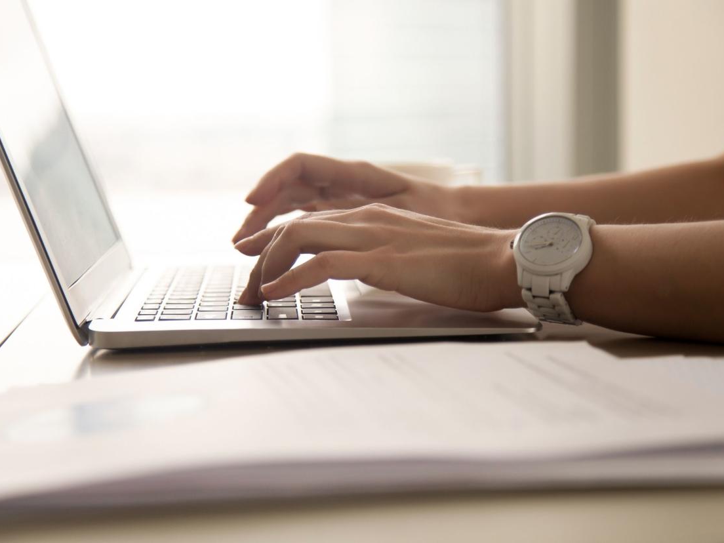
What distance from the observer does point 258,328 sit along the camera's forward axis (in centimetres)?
47

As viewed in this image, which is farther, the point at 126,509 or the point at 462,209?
the point at 462,209

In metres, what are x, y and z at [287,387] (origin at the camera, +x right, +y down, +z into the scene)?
(-0.03, 0.05, 0.31)

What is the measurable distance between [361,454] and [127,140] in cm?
222

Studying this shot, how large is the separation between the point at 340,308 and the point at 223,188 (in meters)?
1.89

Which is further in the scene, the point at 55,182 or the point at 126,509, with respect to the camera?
the point at 55,182

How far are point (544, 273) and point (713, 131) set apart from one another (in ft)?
4.30

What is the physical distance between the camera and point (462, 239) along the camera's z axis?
529 mm

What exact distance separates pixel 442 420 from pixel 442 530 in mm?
47

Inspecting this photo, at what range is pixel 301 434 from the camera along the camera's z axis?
0.83 feet

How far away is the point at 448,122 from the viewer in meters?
2.41

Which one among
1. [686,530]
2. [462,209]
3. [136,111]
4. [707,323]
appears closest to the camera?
[686,530]

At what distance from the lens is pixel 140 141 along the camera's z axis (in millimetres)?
2290

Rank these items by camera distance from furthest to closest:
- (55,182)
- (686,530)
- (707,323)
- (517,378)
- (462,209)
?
(462,209) → (55,182) → (707,323) → (517,378) → (686,530)

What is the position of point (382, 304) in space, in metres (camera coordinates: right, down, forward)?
(0.02, 0.03, 0.58)

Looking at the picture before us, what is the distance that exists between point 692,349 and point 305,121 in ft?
6.57

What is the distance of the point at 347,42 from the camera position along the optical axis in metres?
2.30

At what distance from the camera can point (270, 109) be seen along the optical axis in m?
2.31

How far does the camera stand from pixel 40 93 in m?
0.75

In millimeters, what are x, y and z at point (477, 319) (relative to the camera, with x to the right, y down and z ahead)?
(82, 34, 519)

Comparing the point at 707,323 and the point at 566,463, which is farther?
the point at 707,323

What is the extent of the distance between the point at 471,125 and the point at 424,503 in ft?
7.50

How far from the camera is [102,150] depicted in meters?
2.28
